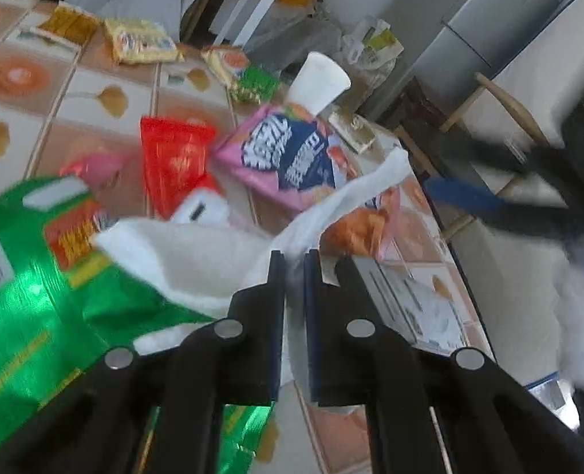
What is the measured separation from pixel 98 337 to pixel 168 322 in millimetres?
44

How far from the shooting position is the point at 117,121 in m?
0.287

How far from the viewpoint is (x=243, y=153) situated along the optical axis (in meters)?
0.307

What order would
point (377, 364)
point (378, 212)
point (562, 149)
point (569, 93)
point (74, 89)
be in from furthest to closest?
point (569, 93) → point (378, 212) → point (74, 89) → point (562, 149) → point (377, 364)

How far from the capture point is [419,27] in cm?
160.4

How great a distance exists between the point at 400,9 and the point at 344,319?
7.419 ft

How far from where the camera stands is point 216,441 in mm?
57

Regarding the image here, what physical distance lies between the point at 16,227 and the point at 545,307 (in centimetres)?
158.5

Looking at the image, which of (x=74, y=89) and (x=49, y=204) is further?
(x=74, y=89)

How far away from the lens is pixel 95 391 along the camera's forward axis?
0.202 feet

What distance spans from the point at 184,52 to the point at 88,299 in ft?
1.257

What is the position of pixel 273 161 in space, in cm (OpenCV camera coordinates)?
(-1.8, -7.1, 32.5)

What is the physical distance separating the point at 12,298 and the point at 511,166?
254 mm

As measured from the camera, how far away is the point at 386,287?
23.0cm

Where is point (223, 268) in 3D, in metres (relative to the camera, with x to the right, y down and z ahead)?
(-0.033, 0.016, 0.165)

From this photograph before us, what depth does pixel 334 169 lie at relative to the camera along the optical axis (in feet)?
1.235

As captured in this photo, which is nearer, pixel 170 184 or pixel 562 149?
pixel 562 149

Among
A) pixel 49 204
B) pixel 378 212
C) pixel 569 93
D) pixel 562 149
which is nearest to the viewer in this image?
pixel 562 149

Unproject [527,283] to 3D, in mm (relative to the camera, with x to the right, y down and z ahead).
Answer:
(989, 242, 1254)

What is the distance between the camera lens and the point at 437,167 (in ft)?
3.254

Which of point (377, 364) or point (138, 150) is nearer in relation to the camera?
point (377, 364)

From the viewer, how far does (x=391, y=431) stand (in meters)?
0.055

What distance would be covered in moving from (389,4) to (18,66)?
7.487 ft
